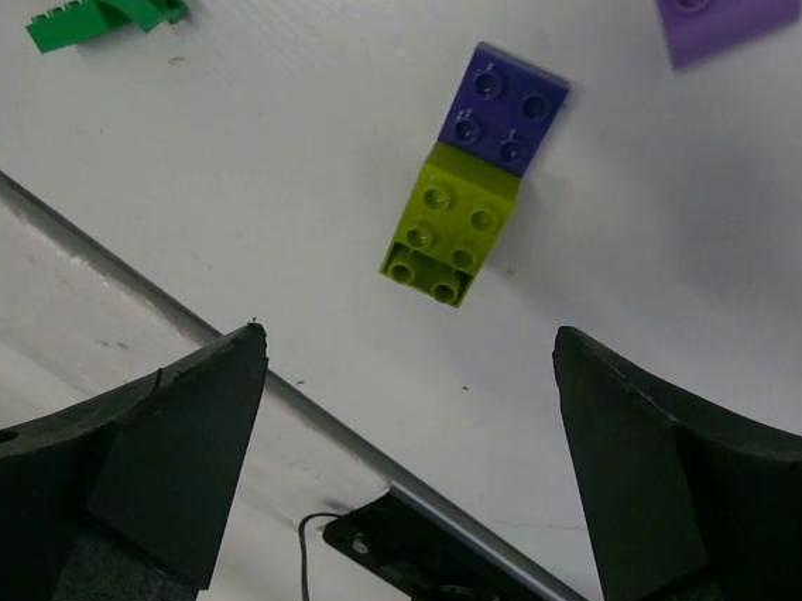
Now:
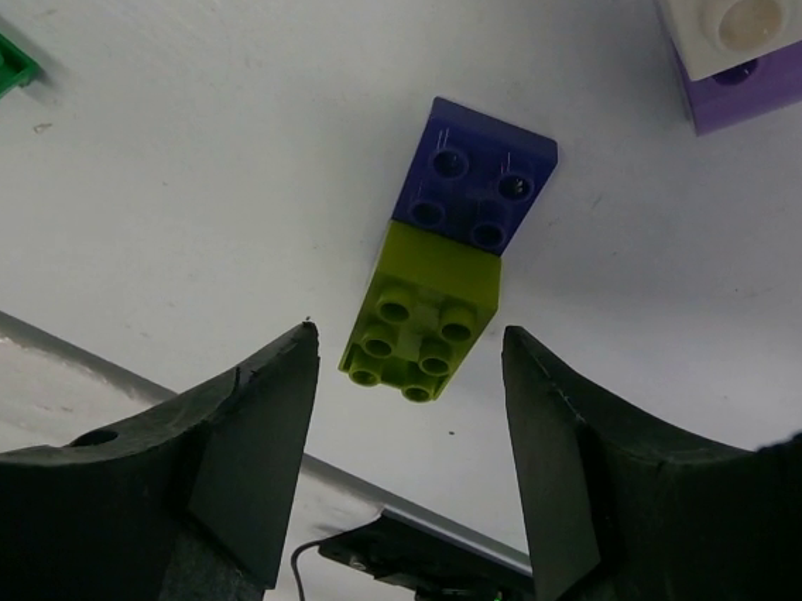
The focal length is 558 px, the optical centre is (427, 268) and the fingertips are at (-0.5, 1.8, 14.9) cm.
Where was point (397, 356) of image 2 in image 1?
[431, 251]
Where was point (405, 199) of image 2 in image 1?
[450, 120]
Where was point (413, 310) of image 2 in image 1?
[448, 202]
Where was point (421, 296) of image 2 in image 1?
[456, 192]
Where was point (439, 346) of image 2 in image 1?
[467, 240]
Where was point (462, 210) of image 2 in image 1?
[493, 128]
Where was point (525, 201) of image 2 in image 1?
[543, 120]
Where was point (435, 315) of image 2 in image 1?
[466, 208]
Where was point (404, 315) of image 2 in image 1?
[441, 204]
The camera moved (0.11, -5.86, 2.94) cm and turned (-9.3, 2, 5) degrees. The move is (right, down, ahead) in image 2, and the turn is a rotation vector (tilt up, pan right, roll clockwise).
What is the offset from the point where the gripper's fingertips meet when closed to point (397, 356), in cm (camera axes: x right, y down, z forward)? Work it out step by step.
Same point in image 1: (431, 251)
Lens distortion: small
Corrected for the turn = (431, 251) rotated by (9.3, -2, -5) degrees = (406, 160)
Shift in y = 160 - 356 = -196 px
Pixels from centre = 160 - 268 = -108 px
Depth = (focal length · move down - pixels from centre · move ahead) / shift = (558 · (-5.86) - (-108) · 2.94) / (-196) = (-3269.88 - (-317.52)) / (-196) = -2952.36 / (-196) = 15.1 cm
Right of the camera = (x - centre x) · depth / focal length = (397 - 427) · 15.1 / 558 = -0.8 cm
Down from the camera = (y - centre y) · depth / focal length = (356 - 268) · 15.1 / 558 = 2.4 cm
Offset = (right, down, depth) - fingertips = (-0.8, 2.4, 15.1) - (-0.5, 1.8, 14.9) = (-0.3, 0.6, 0.2) cm
Is that point where the fingertips would close? yes
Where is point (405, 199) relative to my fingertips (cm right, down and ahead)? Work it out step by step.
Same point in image 1: (450, 120)
Lens distortion: small
Corrected for the turn = (450, 120) rotated by (9.3, -2, -5) degrees = (413, 17)
Shift in y = 17 - 199 = -182 px
Pixels from centre = 17 - 268 = -251 px
Depth = (focal length · move down - pixels from centre · move ahead) / shift = (558 · (-5.86) - (-251) · 2.94) / (-182) = (-3269.88 - (-737.94)) / (-182) = -2531.94 / (-182) = 13.9 cm
Right of the camera = (x - centre x) · depth / focal length = (405 - 427) · 13.9 / 558 = -0.5 cm
Down from the camera = (y - centre y) · depth / focal length = (199 - 268) · 13.9 / 558 = -1.7 cm
Offset = (right, down, depth) - fingertips = (-0.5, -1.7, 13.9) - (-0.5, 1.8, 14.9) = (0.0, -3.5, -1.0) cm
Is that point where the fingertips would close? no
